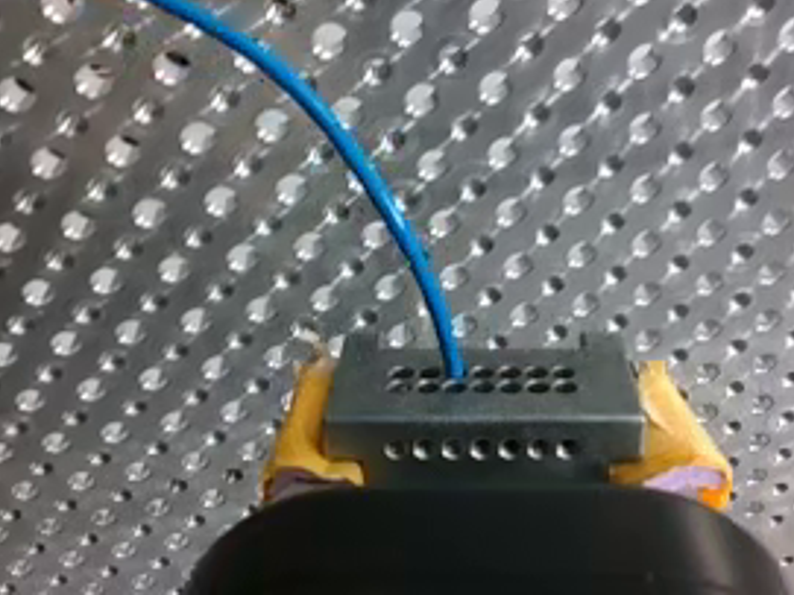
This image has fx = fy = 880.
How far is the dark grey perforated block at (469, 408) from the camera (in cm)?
11.4
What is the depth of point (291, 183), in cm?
24.7
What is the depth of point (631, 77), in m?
0.24
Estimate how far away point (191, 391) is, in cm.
29.2
